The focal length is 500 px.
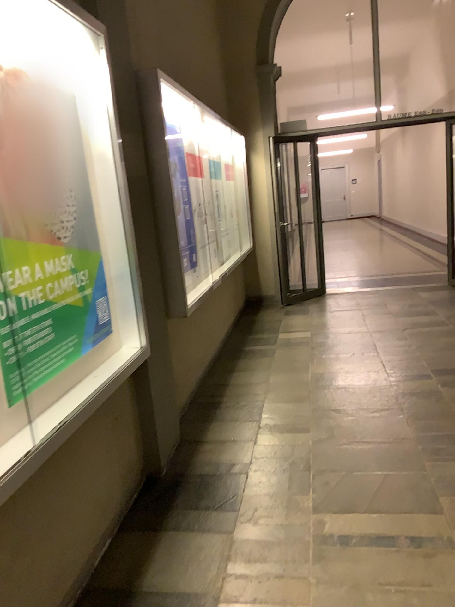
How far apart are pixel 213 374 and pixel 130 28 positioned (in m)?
2.61

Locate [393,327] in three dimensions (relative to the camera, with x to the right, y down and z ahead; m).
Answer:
(1.64, 0.30, 4.93)

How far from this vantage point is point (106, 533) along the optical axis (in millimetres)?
2209

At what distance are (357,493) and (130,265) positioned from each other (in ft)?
5.02

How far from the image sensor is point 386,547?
2016 mm

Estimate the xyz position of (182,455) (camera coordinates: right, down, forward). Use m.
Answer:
(-0.26, 0.93, 2.95)

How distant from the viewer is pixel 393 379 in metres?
3.72

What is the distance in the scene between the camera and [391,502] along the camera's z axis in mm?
2293

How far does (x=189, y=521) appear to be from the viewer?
231 centimetres

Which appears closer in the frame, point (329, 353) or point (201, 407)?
point (201, 407)

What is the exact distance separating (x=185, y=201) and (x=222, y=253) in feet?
3.71

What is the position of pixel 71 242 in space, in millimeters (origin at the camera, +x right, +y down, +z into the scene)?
(-613, -217, 1985)

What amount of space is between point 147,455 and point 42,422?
3.82ft

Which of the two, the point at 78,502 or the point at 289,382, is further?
the point at 289,382

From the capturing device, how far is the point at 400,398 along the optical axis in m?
3.39

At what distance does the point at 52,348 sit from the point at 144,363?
861 mm

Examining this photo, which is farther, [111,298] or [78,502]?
[111,298]

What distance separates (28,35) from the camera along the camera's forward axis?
1763 mm

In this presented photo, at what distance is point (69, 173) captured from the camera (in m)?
1.98

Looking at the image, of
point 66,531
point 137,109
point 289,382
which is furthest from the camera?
point 289,382

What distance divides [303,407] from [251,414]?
0.36 m

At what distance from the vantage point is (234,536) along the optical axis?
2.18 m

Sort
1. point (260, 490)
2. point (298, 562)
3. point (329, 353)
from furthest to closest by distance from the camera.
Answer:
point (329, 353)
point (260, 490)
point (298, 562)
